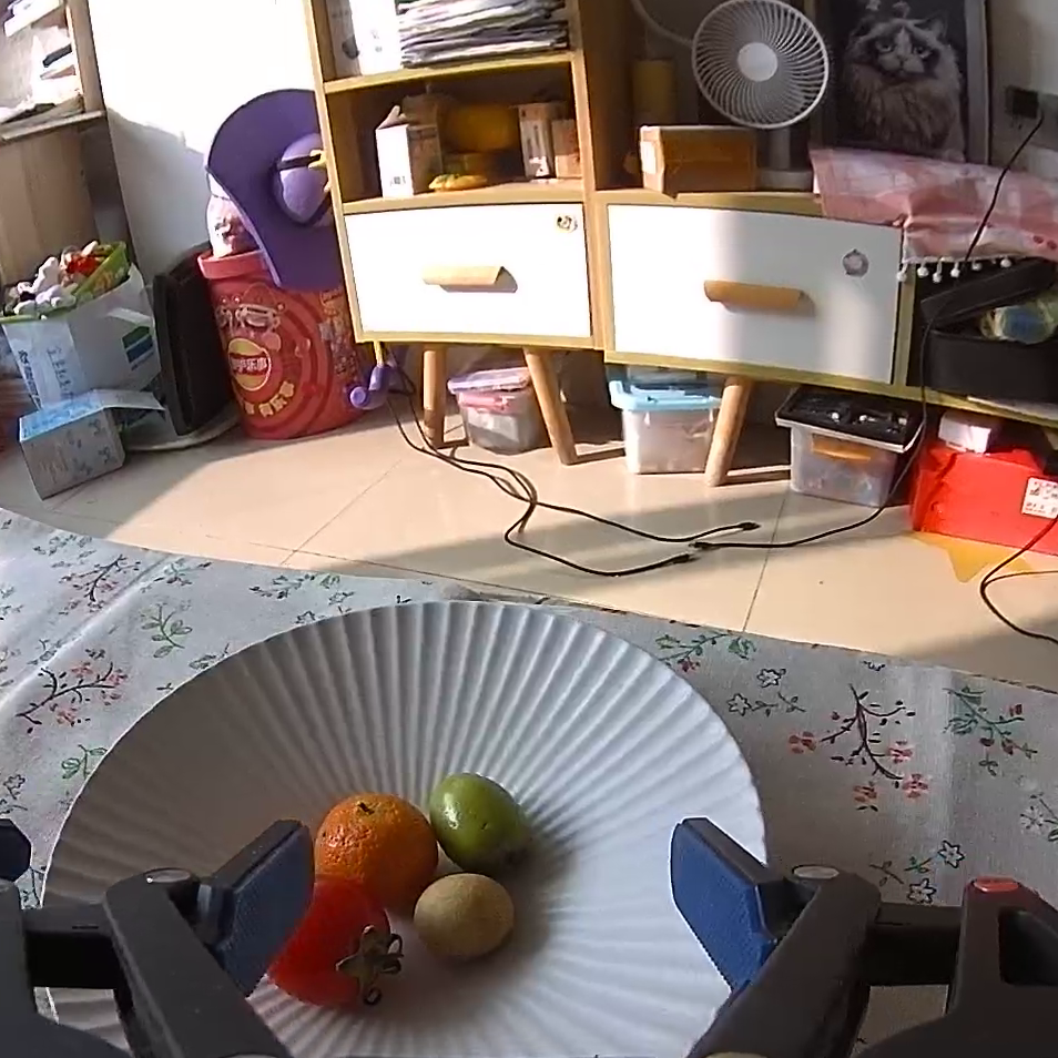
how far away is the green fruit at pixel column 482, row 832 from the camera in this shot
1) 23 cm
2) 15 cm
1
Would the green fruit at pixel column 482, row 832 go between two walls 7 cm apart?
1) No
2) Yes
2
How far from the camera would you say the white ribbed plate is?
1) 8 cm
2) 29 cm
3) 15 cm
4) 53 cm
2
